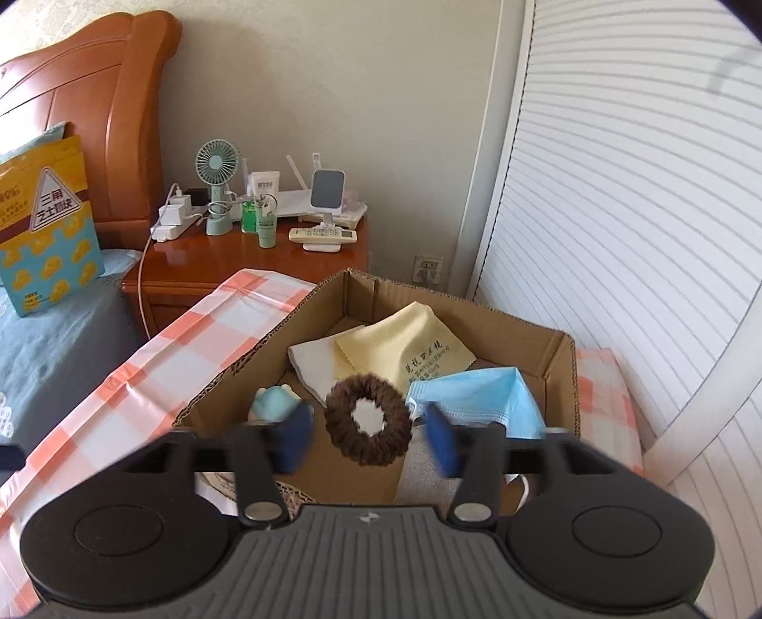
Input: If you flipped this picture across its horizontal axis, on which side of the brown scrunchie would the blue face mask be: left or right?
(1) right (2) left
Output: 1
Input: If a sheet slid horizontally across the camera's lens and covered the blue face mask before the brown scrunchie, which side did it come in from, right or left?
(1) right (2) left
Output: 1
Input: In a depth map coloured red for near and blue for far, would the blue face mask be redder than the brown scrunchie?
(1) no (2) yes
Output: 1
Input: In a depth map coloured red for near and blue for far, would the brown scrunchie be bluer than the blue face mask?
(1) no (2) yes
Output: 1
